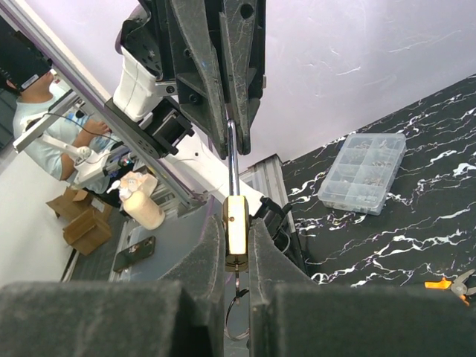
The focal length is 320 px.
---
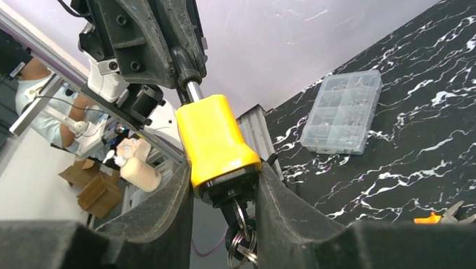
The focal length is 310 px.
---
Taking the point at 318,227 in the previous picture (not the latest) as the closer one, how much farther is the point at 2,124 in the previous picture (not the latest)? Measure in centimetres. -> 176.5 cm
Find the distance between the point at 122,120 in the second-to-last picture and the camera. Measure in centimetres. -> 51.3 cm
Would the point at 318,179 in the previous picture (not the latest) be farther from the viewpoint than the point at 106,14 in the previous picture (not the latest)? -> yes
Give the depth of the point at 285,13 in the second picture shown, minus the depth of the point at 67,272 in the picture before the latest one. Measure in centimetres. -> -171.5 cm
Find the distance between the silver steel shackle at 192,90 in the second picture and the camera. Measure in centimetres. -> 14.1 cm
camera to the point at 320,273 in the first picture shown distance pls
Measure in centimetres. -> 62.5 cm
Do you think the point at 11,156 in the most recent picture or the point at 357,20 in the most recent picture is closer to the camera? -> the point at 357,20 in the most recent picture
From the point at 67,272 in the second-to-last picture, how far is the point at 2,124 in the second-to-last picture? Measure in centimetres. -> 123.3 cm
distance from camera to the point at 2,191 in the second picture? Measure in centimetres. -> 210.0 cm
